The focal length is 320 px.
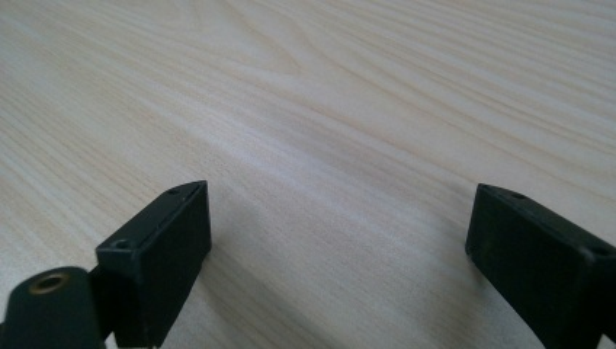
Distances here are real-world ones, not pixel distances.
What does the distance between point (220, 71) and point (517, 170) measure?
126mm

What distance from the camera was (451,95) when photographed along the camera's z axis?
13.3cm

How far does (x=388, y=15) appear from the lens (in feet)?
0.519

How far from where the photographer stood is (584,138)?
122mm

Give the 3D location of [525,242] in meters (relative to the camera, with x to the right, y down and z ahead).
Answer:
(0.048, 0.015, 0.069)

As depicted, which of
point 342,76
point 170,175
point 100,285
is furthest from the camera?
point 342,76

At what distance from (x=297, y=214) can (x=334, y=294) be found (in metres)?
0.028

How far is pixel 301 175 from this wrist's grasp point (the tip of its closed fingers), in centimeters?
1.3

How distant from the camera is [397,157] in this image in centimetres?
11.8

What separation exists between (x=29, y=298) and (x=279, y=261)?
0.063 m

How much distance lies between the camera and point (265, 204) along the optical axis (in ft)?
0.359

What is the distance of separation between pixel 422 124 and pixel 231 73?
84 mm

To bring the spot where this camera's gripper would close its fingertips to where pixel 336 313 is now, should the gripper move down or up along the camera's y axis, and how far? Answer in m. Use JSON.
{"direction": "down", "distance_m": 0.034}

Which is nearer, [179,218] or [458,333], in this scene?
[179,218]

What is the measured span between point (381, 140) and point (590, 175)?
0.251 ft

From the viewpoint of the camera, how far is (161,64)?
14.1cm

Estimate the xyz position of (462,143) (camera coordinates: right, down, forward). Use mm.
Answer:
(60, -12, 122)

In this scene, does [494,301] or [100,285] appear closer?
[100,285]

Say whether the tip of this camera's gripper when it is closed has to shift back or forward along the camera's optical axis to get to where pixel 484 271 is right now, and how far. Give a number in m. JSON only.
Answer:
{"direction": "back", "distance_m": 0.029}

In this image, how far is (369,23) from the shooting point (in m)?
0.155

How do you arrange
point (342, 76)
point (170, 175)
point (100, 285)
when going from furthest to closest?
point (342, 76) > point (170, 175) > point (100, 285)

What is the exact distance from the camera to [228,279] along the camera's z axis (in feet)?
0.320

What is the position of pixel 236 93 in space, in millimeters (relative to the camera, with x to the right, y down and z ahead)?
(-30, -34, 133)

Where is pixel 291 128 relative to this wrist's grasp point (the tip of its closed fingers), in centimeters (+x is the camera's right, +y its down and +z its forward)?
(-1.5, -2.4, 1.2)

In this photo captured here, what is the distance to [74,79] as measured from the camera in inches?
5.38

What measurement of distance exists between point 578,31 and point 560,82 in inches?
1.56

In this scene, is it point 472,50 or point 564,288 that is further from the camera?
point 472,50
